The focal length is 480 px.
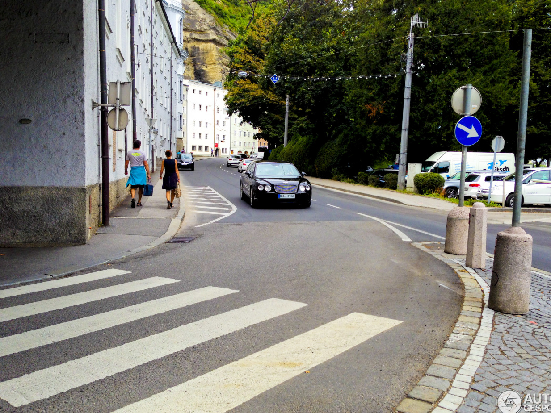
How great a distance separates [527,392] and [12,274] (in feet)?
21.2

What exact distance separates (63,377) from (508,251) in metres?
4.49

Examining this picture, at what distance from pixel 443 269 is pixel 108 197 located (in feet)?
24.3

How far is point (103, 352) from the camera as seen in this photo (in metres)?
3.98

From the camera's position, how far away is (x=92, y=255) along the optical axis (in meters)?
8.11

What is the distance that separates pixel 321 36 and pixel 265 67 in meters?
5.91

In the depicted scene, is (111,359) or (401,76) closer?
(111,359)

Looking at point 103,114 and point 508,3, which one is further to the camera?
point 508,3

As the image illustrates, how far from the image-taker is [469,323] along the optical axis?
15.9 ft

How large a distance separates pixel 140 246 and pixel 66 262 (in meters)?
1.65

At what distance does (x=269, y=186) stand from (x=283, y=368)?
11.8 m

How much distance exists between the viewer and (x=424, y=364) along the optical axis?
12.7 feet

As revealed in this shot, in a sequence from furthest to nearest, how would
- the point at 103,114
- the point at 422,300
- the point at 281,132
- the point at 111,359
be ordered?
1. the point at 281,132
2. the point at 103,114
3. the point at 422,300
4. the point at 111,359

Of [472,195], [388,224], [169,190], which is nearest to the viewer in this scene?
[388,224]

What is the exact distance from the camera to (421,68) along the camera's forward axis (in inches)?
1072

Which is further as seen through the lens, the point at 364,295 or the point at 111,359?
the point at 364,295

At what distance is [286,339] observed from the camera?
14.3ft

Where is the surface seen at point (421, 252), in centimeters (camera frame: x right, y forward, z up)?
(268, 880, -85)

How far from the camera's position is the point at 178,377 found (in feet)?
11.6

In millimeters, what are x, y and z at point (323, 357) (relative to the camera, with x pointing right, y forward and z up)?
(393, 3950, -1244)

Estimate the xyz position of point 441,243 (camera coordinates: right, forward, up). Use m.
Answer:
(3.42, 9.89, -0.76)

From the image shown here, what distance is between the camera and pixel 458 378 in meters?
3.60

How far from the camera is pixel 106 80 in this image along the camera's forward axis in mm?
10560
